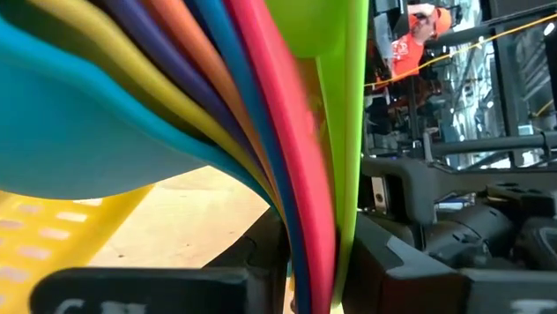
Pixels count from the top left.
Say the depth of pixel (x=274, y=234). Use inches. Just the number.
2.9
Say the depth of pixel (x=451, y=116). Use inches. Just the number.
124.1
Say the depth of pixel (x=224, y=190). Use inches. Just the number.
9.1
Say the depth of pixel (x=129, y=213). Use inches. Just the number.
6.2
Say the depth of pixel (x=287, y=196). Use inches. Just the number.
2.5
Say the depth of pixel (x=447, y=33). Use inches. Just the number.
97.1
